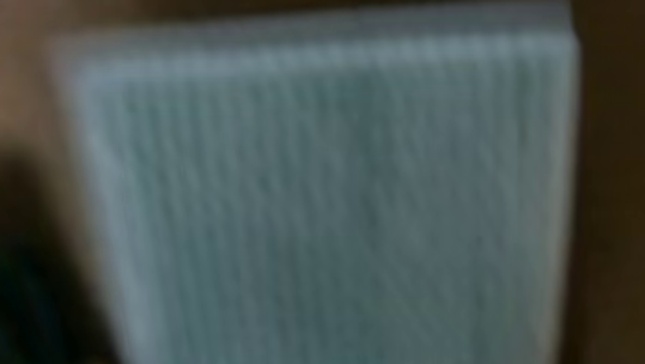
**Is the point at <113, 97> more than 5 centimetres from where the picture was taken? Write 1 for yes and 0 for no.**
1

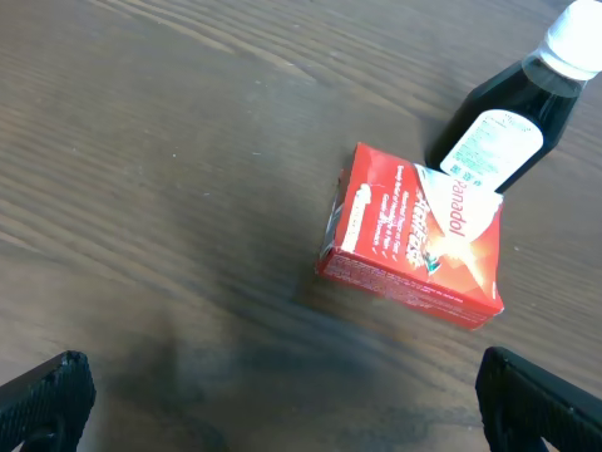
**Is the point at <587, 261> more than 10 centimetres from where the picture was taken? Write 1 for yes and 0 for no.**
1

